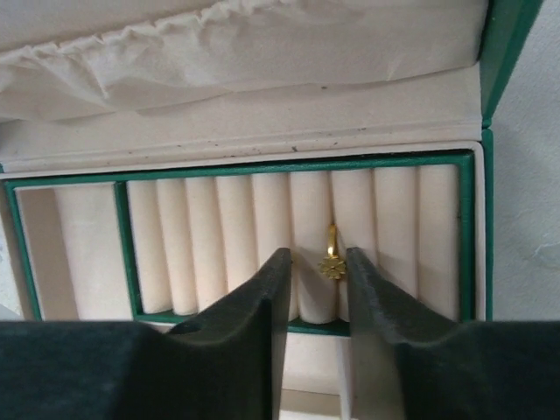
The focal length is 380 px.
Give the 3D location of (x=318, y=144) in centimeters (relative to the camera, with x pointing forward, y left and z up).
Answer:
(13.6, -1.4, 2.3)

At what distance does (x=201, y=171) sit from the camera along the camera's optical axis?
0.523 ft

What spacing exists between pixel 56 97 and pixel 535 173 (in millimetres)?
196

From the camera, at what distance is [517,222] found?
166mm

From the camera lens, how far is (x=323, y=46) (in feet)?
0.339

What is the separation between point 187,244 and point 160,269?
2.0cm

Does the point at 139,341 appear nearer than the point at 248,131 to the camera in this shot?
Yes

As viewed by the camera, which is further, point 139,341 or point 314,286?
point 314,286

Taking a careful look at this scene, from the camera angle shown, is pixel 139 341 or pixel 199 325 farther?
pixel 199 325

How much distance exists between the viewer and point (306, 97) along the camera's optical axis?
13.3 cm

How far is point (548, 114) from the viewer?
15.4 centimetres

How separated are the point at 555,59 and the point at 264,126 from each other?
127 millimetres

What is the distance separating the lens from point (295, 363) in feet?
0.571

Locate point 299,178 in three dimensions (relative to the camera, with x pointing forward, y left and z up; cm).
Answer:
(14.5, -0.8, 1.2)

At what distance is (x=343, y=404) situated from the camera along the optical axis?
158mm

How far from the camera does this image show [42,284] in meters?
0.213

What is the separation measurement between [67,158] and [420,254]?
0.520 ft
